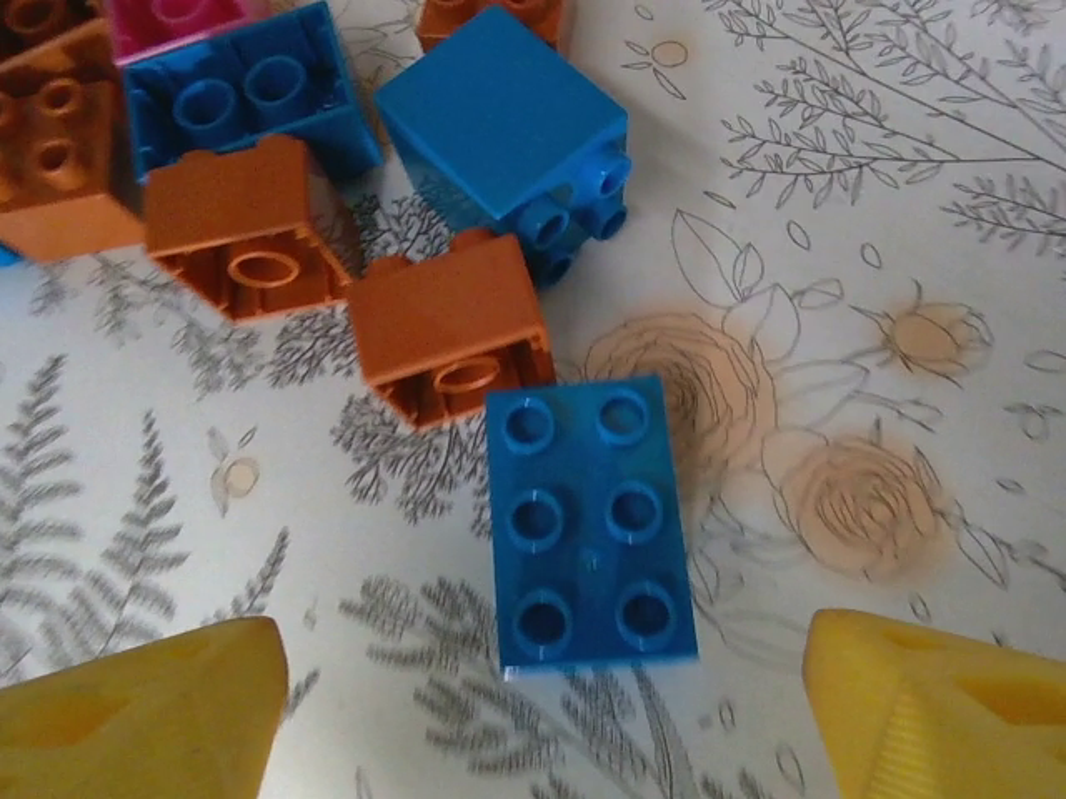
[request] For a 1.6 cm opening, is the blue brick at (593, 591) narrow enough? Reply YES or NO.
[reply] NO.
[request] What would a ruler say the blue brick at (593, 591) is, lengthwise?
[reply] About 4.6 cm.
